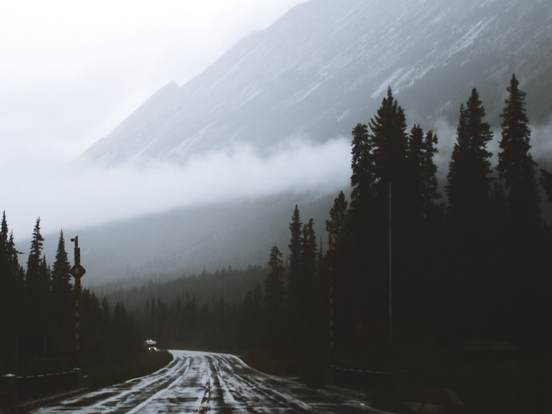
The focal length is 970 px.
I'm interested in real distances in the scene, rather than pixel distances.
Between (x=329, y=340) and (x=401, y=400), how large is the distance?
39.4 m

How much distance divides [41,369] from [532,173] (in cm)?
4159

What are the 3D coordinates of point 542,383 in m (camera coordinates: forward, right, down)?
(25.38, 6.73, 4.49)

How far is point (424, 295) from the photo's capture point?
7468cm

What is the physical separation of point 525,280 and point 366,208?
13.5 metres

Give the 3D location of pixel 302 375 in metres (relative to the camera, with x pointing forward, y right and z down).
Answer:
(63.76, 1.67, 10.99)

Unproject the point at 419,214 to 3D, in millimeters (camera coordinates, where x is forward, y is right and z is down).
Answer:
(77626, 11199, 611)

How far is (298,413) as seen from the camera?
31.8m

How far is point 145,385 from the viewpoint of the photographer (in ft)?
193

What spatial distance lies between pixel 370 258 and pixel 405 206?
580cm

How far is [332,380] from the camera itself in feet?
178

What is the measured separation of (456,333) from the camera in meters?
76.0

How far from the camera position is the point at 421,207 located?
81.2 meters

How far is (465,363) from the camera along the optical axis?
38071mm

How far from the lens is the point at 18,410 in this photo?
34.1 m

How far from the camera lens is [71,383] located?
50833 mm

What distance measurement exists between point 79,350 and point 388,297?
19.2 meters
